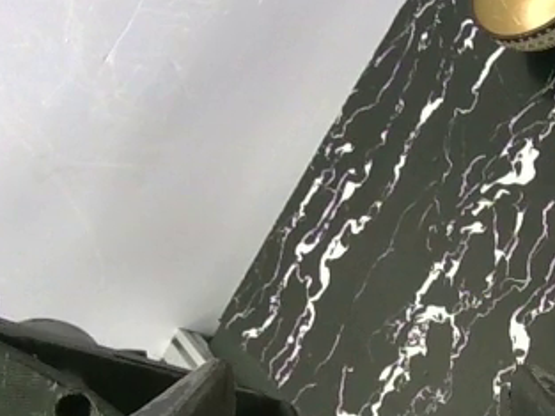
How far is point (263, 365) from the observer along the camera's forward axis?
68.9cm

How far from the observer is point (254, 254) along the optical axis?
2.527 feet

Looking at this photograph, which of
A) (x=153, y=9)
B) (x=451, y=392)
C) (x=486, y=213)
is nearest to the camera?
(x=451, y=392)

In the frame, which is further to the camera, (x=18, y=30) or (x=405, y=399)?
(x=18, y=30)

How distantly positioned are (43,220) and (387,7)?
0.398m

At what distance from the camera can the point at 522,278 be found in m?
0.512

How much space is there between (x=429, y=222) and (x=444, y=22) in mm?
204

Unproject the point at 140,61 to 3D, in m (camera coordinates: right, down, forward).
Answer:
(-0.120, -0.130, 0.666)

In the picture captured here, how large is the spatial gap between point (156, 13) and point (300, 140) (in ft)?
0.639

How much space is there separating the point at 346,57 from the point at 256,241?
218mm

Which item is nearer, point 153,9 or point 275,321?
point 153,9

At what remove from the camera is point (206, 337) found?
791 mm

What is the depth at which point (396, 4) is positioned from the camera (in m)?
0.730

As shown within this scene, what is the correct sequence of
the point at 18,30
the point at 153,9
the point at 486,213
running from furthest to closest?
the point at 153,9, the point at 18,30, the point at 486,213

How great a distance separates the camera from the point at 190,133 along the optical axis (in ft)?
2.345

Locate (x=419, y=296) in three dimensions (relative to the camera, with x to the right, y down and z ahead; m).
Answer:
(0.120, 0.075, 0.578)

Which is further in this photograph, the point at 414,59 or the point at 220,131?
the point at 220,131

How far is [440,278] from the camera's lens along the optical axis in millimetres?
569

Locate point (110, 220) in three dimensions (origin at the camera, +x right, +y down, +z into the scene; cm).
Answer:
(-16.1, 1.4, 71.3)

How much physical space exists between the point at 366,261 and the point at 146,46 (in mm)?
276

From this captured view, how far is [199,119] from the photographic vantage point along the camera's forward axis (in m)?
0.714

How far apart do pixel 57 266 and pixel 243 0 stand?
1.020ft

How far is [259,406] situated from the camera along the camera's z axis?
0.199 metres
